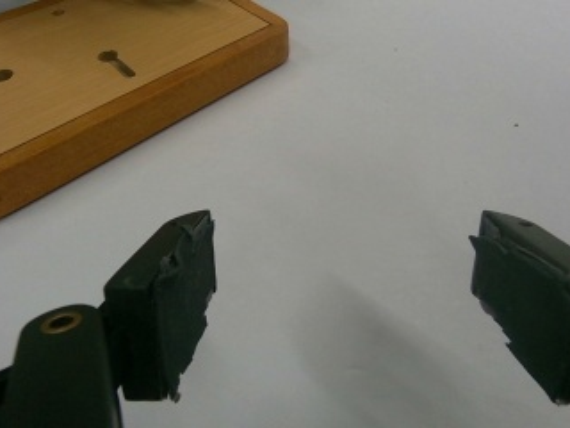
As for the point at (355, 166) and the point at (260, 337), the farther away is the point at (355, 166).
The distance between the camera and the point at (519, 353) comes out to 76 millimetres.
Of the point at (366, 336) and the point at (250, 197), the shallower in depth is the point at (366, 336).
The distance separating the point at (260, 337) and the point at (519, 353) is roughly 80 millimetres.
